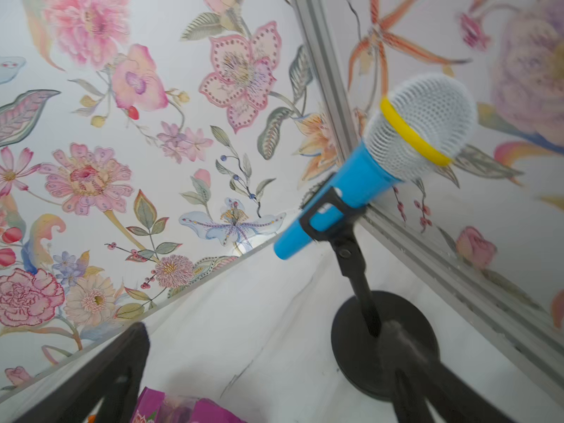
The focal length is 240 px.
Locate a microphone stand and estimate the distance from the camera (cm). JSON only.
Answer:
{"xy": [383, 341], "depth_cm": 10.1}

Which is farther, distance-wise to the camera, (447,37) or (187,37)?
(187,37)

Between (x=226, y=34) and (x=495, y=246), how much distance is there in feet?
1.63

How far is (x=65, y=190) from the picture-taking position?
16.52 inches

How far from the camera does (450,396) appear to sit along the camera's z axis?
0.07m

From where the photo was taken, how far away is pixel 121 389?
3.12 inches

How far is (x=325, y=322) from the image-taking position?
35.3 cm

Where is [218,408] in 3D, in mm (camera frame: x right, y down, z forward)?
(-71, 199, 259)

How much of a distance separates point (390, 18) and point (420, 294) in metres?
0.33

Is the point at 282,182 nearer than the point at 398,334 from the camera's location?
No

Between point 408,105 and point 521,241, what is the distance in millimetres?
267

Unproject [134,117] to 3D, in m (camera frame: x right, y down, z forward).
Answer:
(-0.272, -0.162, 0.407)

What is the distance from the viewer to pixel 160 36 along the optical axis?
370 mm

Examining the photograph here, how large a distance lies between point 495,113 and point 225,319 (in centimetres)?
44.8

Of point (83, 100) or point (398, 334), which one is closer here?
point (398, 334)

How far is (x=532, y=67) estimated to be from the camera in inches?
7.86

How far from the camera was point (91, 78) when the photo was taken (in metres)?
0.37

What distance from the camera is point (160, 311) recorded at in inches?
19.98
